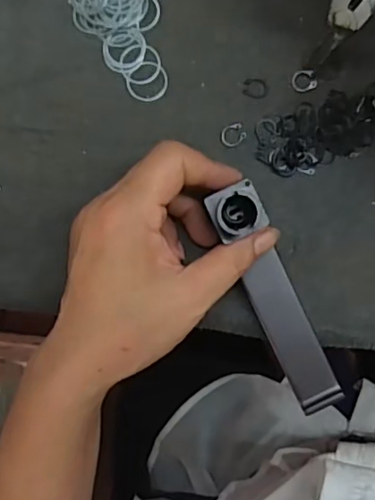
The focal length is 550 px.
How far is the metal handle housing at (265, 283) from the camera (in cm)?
28.1
